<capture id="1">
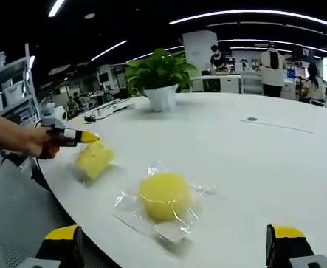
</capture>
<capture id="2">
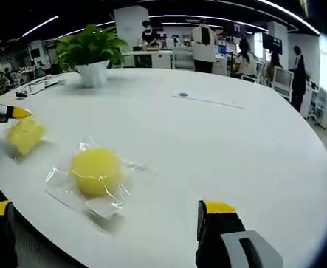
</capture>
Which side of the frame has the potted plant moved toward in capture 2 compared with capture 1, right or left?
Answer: Left
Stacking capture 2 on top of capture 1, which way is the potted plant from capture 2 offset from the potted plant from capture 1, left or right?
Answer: Left
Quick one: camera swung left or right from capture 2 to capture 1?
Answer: Left
